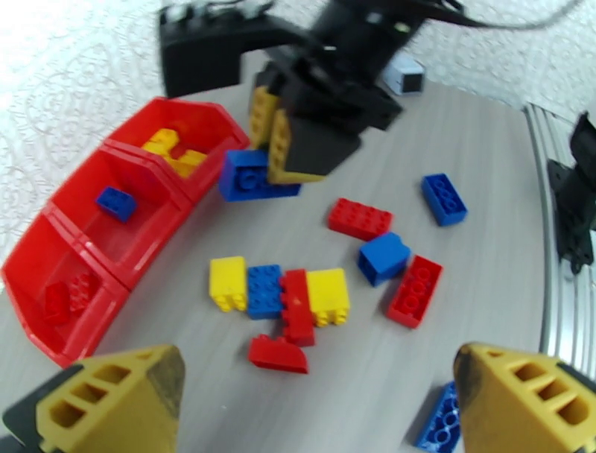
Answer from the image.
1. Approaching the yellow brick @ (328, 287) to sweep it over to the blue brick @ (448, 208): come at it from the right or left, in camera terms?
left
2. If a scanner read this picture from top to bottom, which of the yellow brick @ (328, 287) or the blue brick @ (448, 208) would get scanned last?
the yellow brick
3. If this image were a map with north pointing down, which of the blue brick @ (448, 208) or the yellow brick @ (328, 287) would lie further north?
the yellow brick
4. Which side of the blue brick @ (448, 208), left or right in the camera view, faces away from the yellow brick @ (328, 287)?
right
